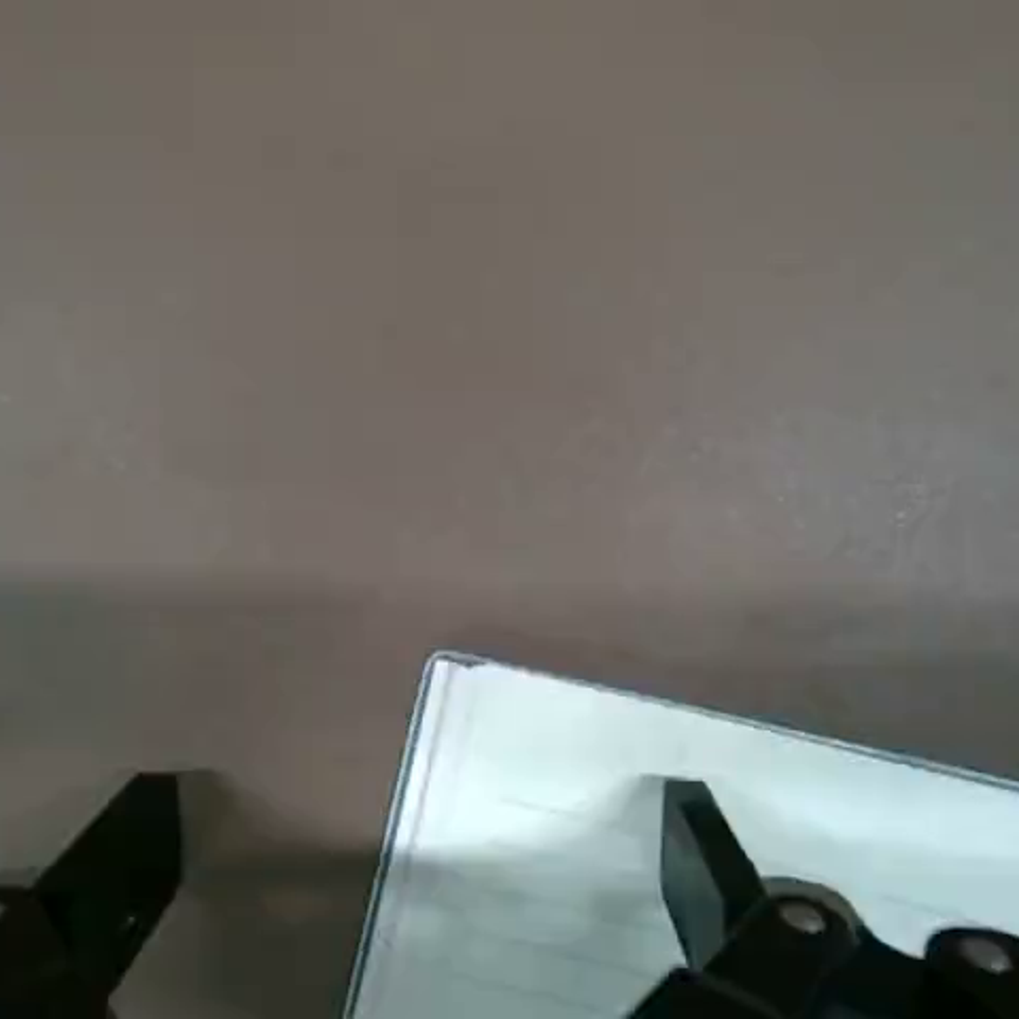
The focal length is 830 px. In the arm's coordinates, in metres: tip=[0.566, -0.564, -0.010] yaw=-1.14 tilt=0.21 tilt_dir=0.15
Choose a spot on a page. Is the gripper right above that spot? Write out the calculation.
Page: at (786, 850)
Spot straight below the gripper: (425, 788)
Offset right in the picture ≈ 0.062 m
Offset up in the picture ≈ -0.006 m
Picture right, in the arm's axes = (cos(yaw), sin(yaw)) = (cos(-1.14), sin(-1.14)) = (0.418, -0.909)
Picture up, in the arm's axes = (-sin(yaw), cos(yaw)) = (0.909, 0.418)
Move = offset right * picture right + offset up * picture up = 0.062 * (0.418, -0.909) + (-0.006) * (0.909, 0.418) = (0.020, -0.059) m
New position = tip + move = (0.566, -0.564) + (0.020, -0.059) = (0.586, -0.623) m
Distance to move = sqrt(0.020^2 + (-0.059)^2) = 0.062 m
Lined up (within 0.02 m)? 0.062 >= 0.02, so no
